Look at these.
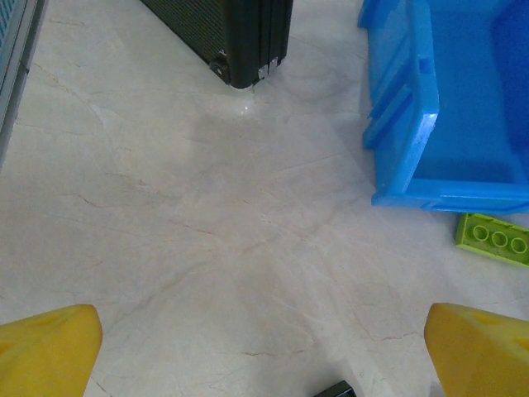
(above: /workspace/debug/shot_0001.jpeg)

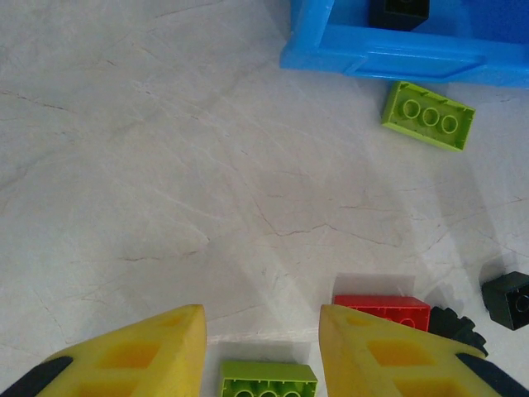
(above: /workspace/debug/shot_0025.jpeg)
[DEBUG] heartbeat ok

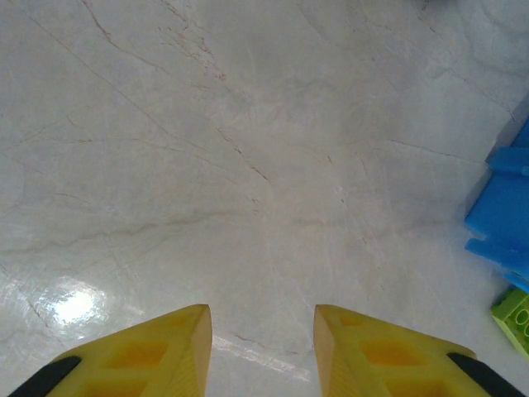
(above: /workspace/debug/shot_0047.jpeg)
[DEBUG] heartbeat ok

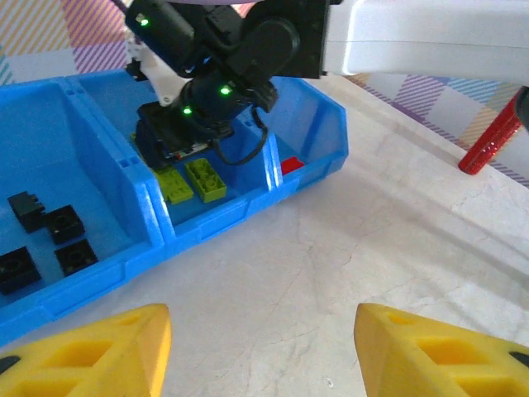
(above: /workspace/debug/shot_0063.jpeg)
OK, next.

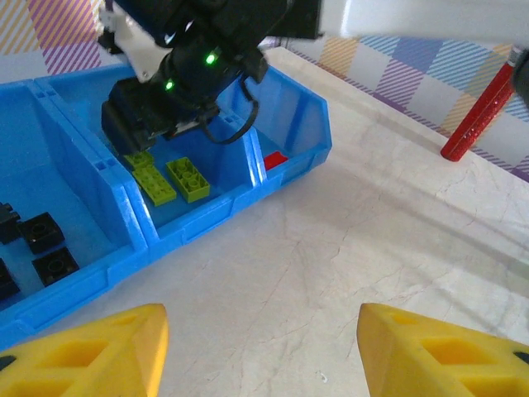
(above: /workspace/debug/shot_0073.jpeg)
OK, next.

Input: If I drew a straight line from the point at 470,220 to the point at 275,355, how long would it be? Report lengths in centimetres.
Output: Approximately 39.8 cm
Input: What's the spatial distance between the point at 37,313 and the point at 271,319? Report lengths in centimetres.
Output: Approximately 21.2 cm
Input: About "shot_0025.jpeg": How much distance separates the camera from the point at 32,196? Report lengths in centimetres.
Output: Approximately 19.5 cm
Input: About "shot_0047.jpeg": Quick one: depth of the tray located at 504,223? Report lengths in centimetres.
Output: Approximately 20.0 cm
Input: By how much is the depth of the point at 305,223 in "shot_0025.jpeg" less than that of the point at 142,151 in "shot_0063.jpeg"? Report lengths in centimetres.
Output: 15.4 cm
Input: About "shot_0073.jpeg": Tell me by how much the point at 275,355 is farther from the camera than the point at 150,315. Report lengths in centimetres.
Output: Approximately 23.7 cm
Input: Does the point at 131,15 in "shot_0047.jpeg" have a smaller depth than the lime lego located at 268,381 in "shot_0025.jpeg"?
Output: Yes
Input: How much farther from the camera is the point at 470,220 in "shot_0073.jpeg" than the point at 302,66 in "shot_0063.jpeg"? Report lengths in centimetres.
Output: 26.7 cm
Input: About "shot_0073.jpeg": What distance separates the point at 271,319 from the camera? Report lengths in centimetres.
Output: Approximately 34.3 cm
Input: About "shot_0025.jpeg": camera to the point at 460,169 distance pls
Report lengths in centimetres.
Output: Approximately 24.7 cm
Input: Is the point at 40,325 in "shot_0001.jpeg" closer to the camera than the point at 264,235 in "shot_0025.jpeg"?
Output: Yes
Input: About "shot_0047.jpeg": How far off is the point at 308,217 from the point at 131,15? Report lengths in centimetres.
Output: Approximately 14.2 cm
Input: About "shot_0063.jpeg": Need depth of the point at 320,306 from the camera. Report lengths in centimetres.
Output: Approximately 36.9 cm
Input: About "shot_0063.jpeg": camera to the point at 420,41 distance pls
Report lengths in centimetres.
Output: Approximately 23.2 cm
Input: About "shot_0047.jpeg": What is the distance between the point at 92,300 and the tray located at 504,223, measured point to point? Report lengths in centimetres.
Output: Approximately 24.9 cm
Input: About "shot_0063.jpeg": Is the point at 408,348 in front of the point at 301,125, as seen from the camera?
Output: Yes
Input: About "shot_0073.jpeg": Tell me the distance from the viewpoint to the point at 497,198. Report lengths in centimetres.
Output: Approximately 57.4 cm
